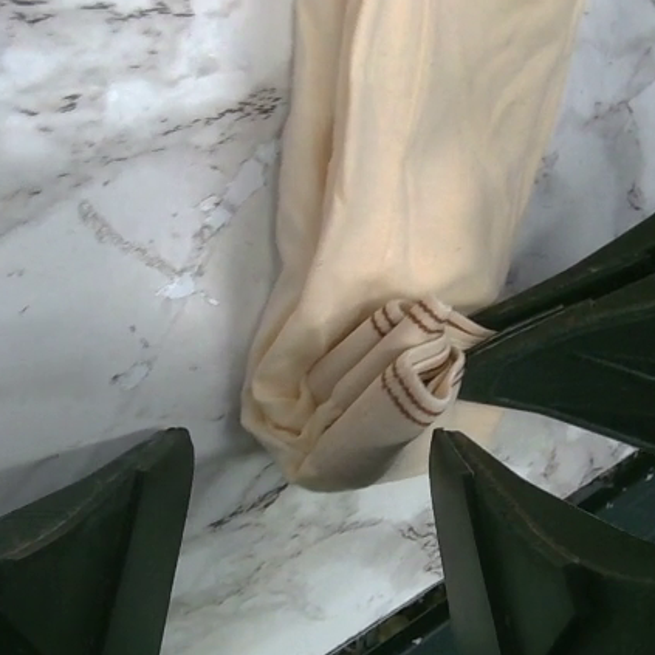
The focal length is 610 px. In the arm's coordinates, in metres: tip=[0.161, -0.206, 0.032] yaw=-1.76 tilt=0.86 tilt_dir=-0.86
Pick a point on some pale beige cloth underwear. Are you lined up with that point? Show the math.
Pale beige cloth underwear: at (429, 89)
Spot straight below the gripper: (298, 439)
Gap right in the picture ≈ 0.038 m
Gap up in the picture ≈ 0.086 m
Picture right, in the arm's axes = (cos(yaw), sin(yaw)) = (cos(-1.76), sin(-1.76)) = (-0.188, -0.982)
Picture up, in the arm's axes = (-sin(yaw), cos(yaw)) = (0.982, -0.188)
Move = gap right * picture right + gap up * picture up = 0.038 * (-0.188, -0.982) + 0.086 * (0.982, -0.188) = (0.077, -0.053) m
Goal = tip + move = (0.161, -0.206) + (0.077, -0.053) = (0.238, -0.259) m
Distance to move = sqrt(0.077^2 + (-0.053)^2) = 0.093 m
Lined up (within 0.02 m)? 0.093 >= 0.02, so no
